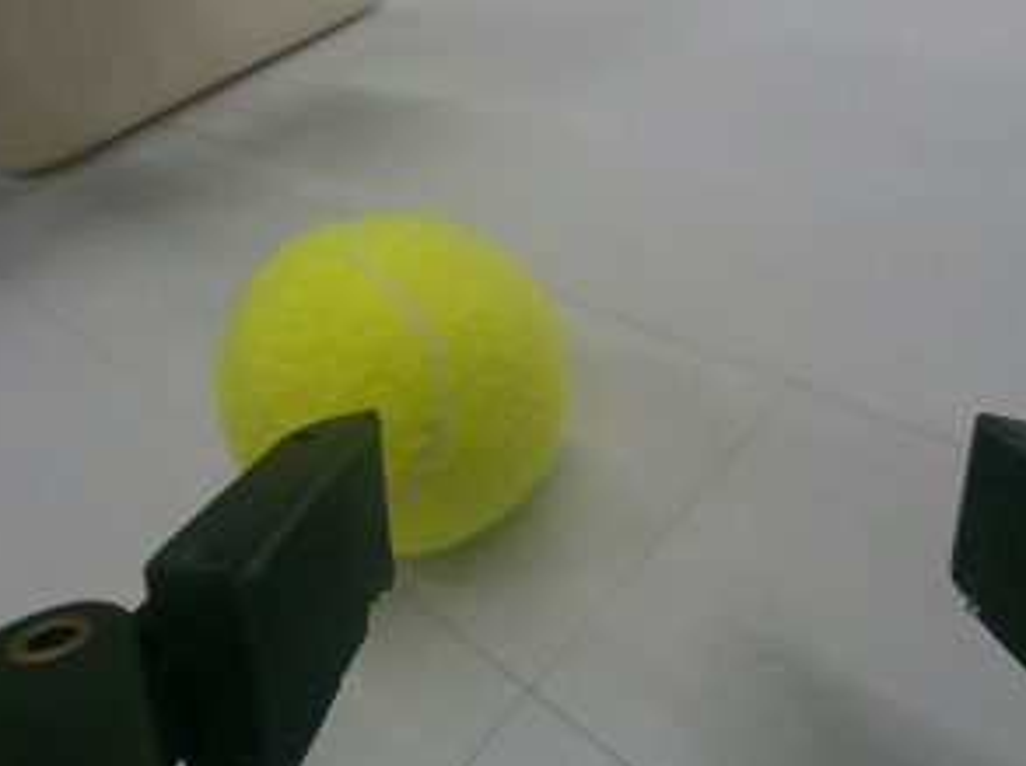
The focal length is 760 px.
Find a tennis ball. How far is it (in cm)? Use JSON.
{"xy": [393, 323], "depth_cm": 12.6}
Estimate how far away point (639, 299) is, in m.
0.214
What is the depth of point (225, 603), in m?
0.061
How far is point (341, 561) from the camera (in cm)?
8.1
